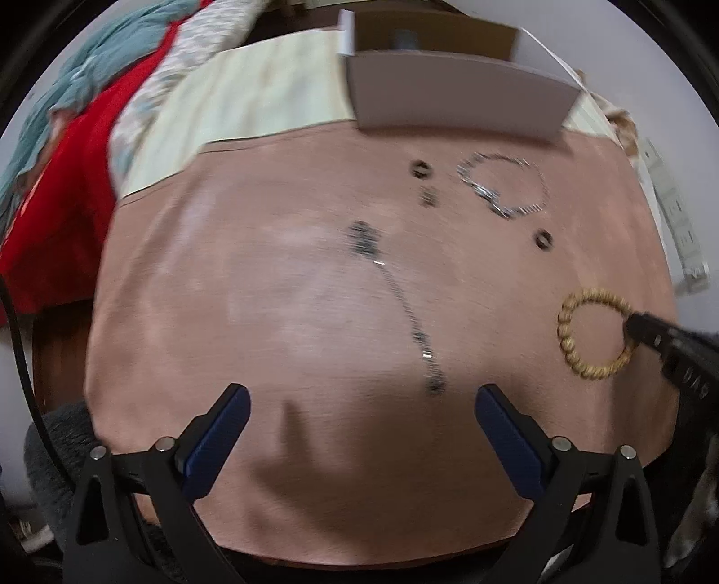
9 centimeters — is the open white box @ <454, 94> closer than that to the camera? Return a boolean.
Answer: false
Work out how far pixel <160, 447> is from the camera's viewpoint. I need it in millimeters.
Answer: 59 millimeters or so.
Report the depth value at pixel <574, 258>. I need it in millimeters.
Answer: 151 millimeters.
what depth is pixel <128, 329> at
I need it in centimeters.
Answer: It's about 16.2 centimeters away.
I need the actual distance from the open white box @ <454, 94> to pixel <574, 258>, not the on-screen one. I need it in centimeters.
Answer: approx 13.9 centimeters
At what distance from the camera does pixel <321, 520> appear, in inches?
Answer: Pixel <321, 520> sits about 5.1 inches away.
